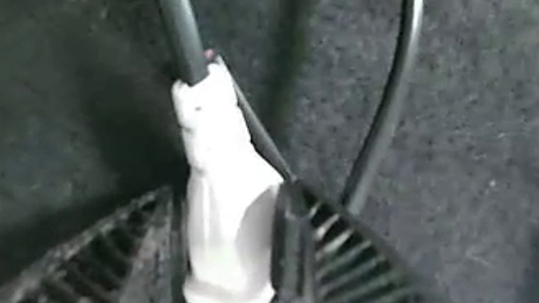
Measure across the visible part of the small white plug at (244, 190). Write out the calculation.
Real span: about 1.4 cm
Endpoints: (188, 194), (278, 188)
Span in the image = sqrt((278 - 188)^2 + (194 - 188)^2) = 90 px
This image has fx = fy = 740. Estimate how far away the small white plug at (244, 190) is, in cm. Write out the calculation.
Distance = focal length * real span / span in the image = 740 * 1.4 / 90 = 11.5 cm
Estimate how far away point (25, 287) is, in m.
0.094
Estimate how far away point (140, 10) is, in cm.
12.3
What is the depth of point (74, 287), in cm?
9.5
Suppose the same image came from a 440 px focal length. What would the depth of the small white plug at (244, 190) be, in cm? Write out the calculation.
Distance = focal length * real span / span in the image = 440 * 1.4 / 90 = 6.8 cm
